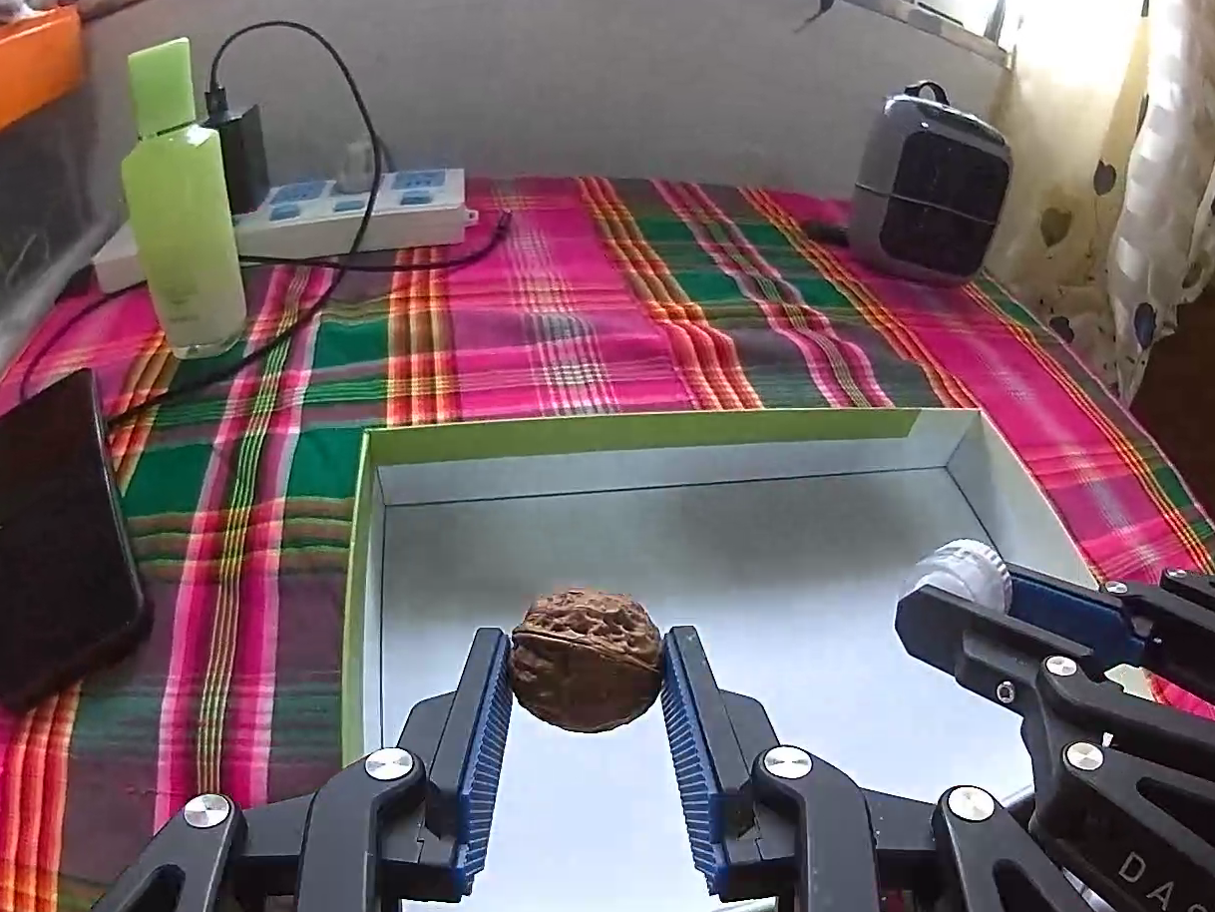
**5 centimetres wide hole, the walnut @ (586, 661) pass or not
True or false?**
True.

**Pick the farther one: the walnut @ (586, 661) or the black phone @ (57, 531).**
The black phone.

